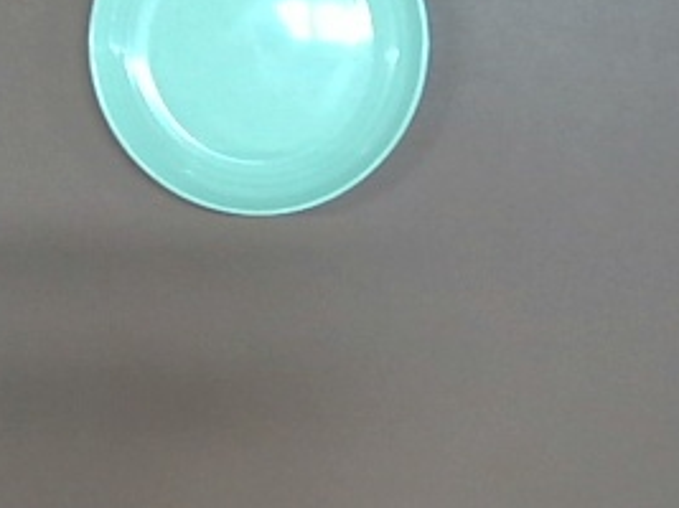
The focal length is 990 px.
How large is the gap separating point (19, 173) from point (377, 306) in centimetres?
24.0

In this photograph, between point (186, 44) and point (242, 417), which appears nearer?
point (186, 44)

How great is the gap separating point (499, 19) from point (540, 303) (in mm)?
176

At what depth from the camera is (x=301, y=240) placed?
2.017ft

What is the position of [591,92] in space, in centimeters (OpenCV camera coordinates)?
(15.0, -9.7, 60.2)

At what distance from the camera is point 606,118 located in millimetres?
604

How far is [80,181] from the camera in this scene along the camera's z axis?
608 millimetres

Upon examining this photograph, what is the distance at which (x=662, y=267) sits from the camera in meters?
0.618

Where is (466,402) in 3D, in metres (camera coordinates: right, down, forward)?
(0.080, 0.094, 0.631)

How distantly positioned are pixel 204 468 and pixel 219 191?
0.603 ft

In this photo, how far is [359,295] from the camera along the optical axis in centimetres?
62.0

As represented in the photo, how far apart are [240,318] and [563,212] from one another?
8.30 inches

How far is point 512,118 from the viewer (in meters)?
0.604

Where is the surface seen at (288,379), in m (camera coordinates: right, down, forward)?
(-0.033, 0.080, 0.628)

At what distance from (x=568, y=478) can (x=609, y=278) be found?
13.2 centimetres

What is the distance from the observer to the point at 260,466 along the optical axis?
2.092 ft

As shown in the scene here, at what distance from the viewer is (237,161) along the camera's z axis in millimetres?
603

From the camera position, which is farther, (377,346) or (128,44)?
(377,346)

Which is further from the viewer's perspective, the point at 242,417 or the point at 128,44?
the point at 242,417

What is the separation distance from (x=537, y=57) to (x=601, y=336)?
178 millimetres

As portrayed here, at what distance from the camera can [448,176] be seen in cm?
60.9
